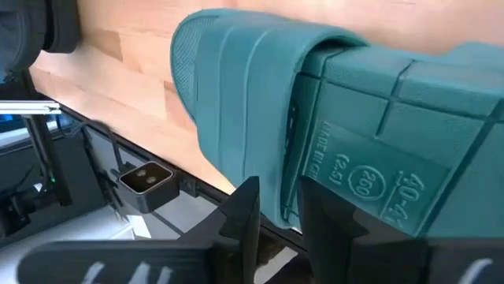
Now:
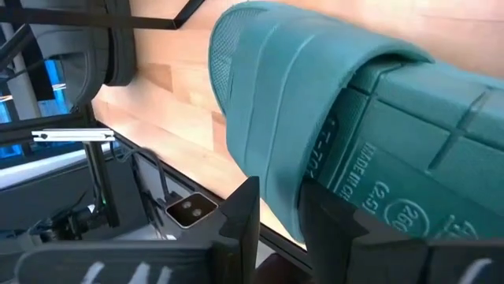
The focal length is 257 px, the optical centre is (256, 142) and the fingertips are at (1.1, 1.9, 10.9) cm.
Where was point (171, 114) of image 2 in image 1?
[121, 84]
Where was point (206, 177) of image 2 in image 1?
[160, 147]
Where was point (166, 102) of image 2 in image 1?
[116, 71]
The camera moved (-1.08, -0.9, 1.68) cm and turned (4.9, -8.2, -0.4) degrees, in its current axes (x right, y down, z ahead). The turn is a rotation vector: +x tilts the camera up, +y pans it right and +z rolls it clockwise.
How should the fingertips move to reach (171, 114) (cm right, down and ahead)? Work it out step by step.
In image 1: (121, 84)
Lens distortion: small
With the camera's turn undone = (121, 84) rotated by (-4.9, 8.2, 0.4) degrees = (167, 109)
Parallax in y = 109 - 114 = -5 px, too small to triangulate
Depth ≈ 30.6 cm
Right of the camera ≈ -10.3 cm
Down from the camera ≈ -3.4 cm
Offset = (right, down, depth) - fingertips = (-10.3, -3.4, 30.6) - (1.1, 1.9, 10.9) = (-11.4, -5.3, 19.7) cm
Between the fingers? no
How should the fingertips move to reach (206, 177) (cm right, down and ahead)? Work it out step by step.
In image 1: (160, 147)
Lens distortion: small
With the camera's turn undone = (160, 147) rotated by (-4.9, 8.2, 0.4) degrees = (200, 168)
Parallax in y = 168 - 177 = -9 px, too small to triangulate
Depth ≈ 28.8 cm
Right of the camera = (x - centre x) · depth / focal length = (206 - 256) · 28.8 / 257 = -5.6 cm
Down from the camera = (y - centre y) · depth / focal length = (177 - 142) · 28.8 / 257 = 3.9 cm
Offset = (right, down, depth) - fingertips = (-5.6, 3.9, 28.8) - (1.1, 1.9, 10.9) = (-6.7, 2.0, 17.9) cm
Between the fingers? no
